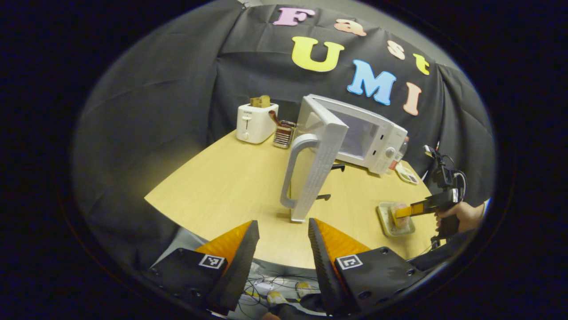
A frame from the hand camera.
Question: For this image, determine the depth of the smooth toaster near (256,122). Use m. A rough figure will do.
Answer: 0.55 m.

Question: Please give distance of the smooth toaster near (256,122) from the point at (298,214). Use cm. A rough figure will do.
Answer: 43 cm.

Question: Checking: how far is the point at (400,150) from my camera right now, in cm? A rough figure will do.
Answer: 51 cm.

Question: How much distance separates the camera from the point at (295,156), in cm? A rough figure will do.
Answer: 21 cm.

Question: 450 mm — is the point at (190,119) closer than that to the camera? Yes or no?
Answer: No.

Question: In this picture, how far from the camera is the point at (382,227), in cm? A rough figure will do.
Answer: 32 cm.

